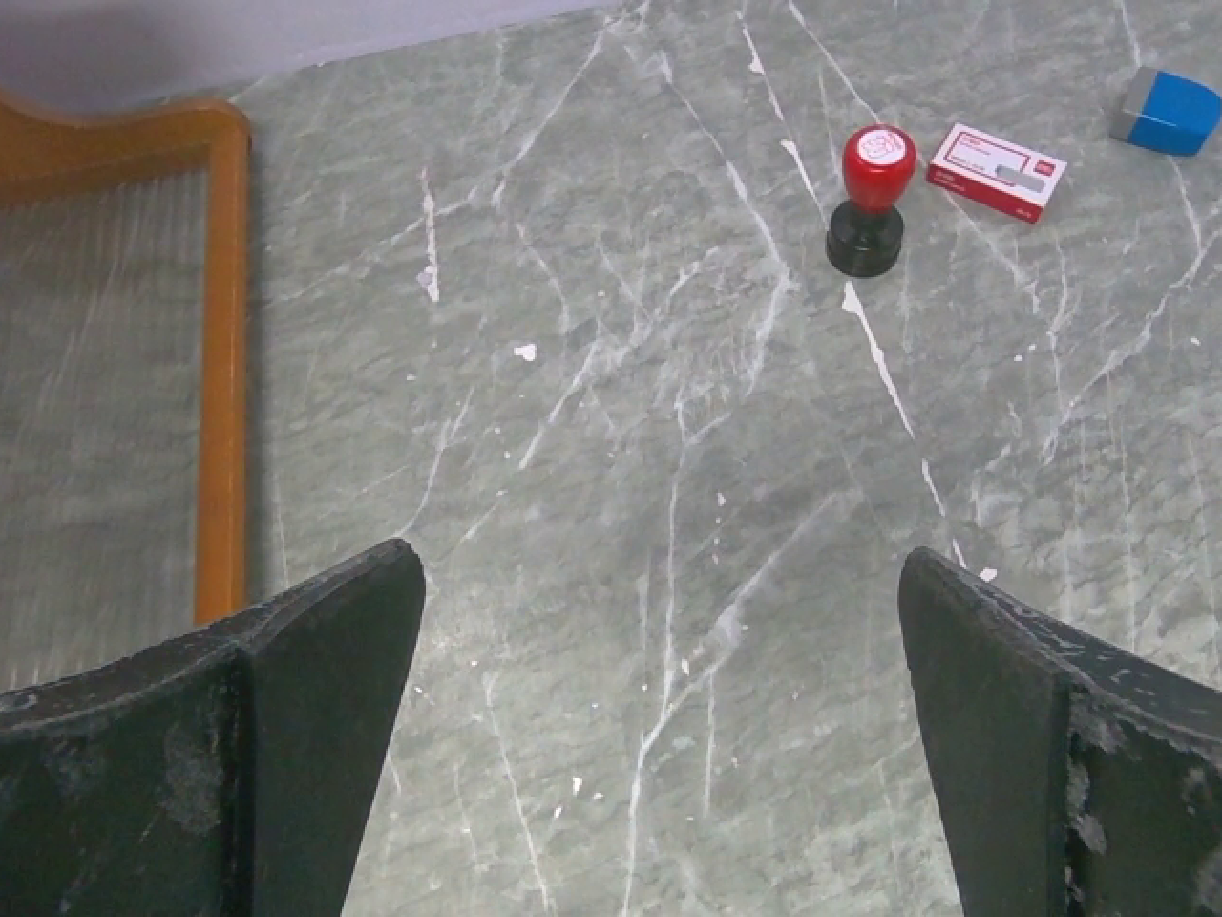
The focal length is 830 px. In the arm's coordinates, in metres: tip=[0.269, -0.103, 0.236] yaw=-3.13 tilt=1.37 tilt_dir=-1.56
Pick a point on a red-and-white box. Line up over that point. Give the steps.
Red-and-white box: pixel (993, 170)
Where the gripper would land: (694, 753)
Gap right in the picture ≈ 0.169 m
Gap up in the picture ≈ 0.309 m
Picture right, in the arm's axes = (cos(yaw), sin(yaw)) = (cos(-3.13), sin(-3.13)) = (-1.000, -0.012)
Picture up, in the arm's axes = (-sin(yaw), cos(yaw)) = (0.012, -1.000)
Move = gap right × picture right + gap up × picture up = 0.169 × (-1.000, -0.012) + 0.309 × (0.012, -1.000) = (-0.165, -0.311) m
Goal = tip + move = (0.269, -0.103) + (-0.165, -0.311) = (0.104, -0.414) m
Distance to move = √((-0.165)² + (-0.311)²) = 0.352 m
Lined up to begin with (within 0.02 m)? 0.352 ≥ 0.02, so no
